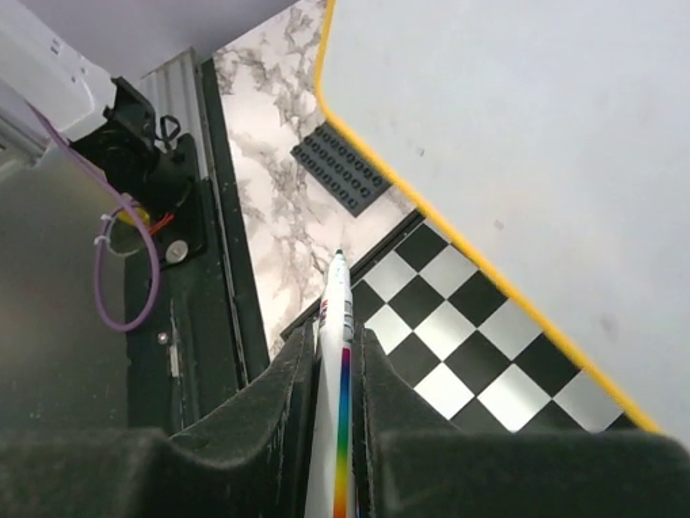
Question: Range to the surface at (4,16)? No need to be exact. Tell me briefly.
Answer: Measured from the camera, the surface at (4,16) is 44 centimeters away.

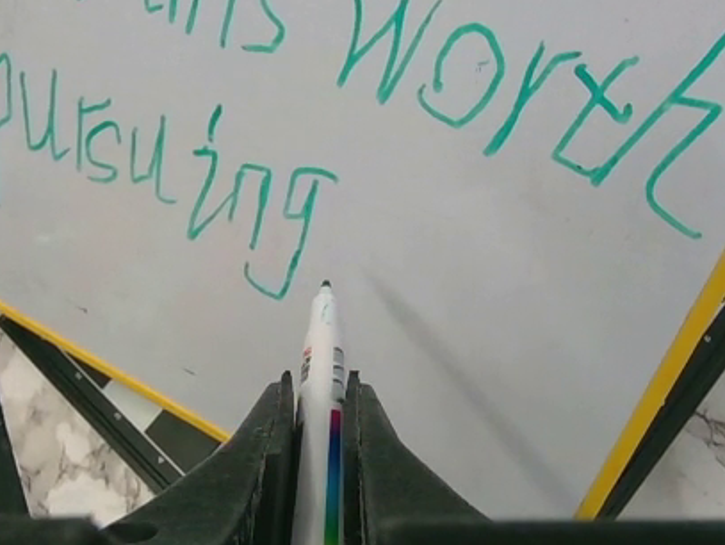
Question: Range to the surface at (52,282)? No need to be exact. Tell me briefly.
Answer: Measured from the camera, the surface at (52,282) is 33 centimeters away.

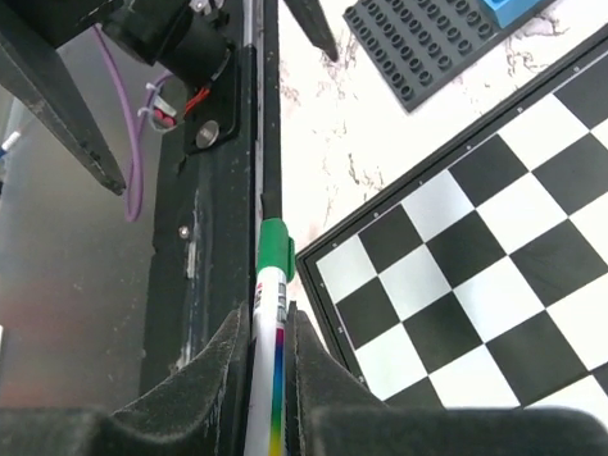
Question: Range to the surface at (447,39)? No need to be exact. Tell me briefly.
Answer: Measured from the camera, the surface at (447,39) is 37 centimeters away.

